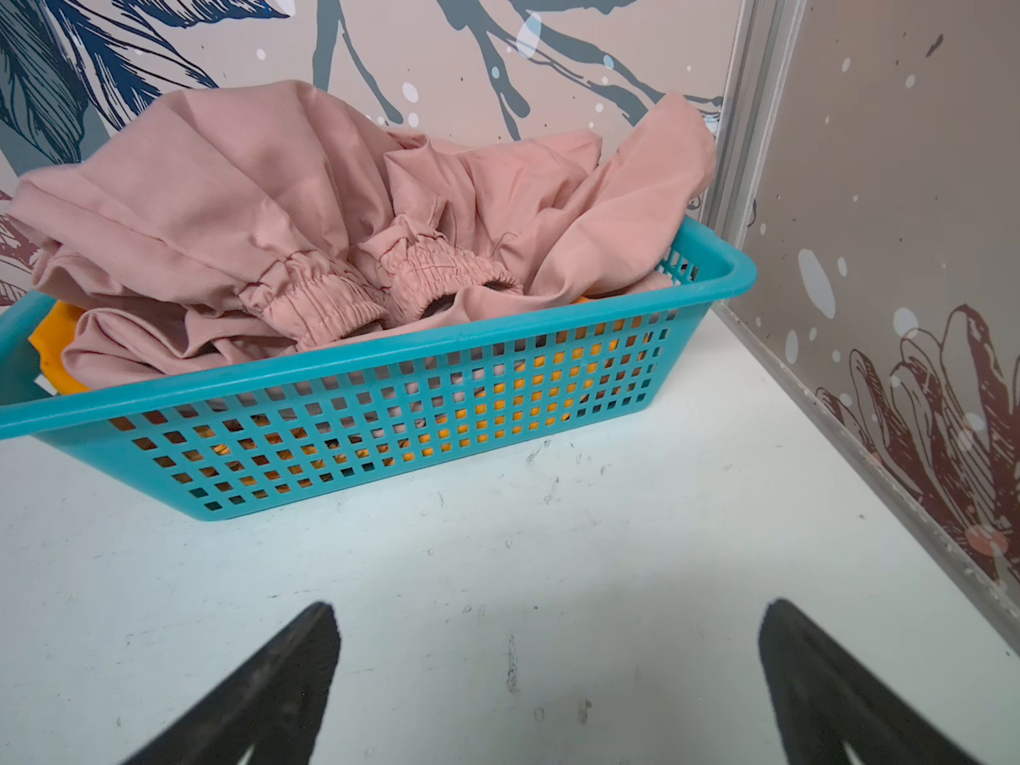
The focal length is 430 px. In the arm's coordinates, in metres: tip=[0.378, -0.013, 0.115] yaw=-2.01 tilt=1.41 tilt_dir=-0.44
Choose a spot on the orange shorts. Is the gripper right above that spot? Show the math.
Orange shorts: pixel (50, 345)
Spot straight below the gripper: below the picture
Gap right in the picture ~ -0.210 m
Gap up in the picture ~ 0.109 m
Picture right, in the arm's axes = (cos(yaw), sin(yaw)) = (cos(-2.01), sin(-2.01)) = (-0.425, -0.905)
Picture up, in the arm's axes = (-sin(yaw), cos(yaw)) = (0.905, -0.425)
Move = gap right * picture right + gap up * picture up = -0.210 * (-0.425, -0.905) + 0.109 * (0.905, -0.425) = (0.188, 0.144) m
Target = tip + move = (0.378, -0.013) + (0.188, 0.144) = (0.566, 0.131) m
Length of the move = sqrt(0.188**2 + 0.144**2) = 0.237 m
Lined up (within 0.02 m)? 0.237 >= 0.02, so no
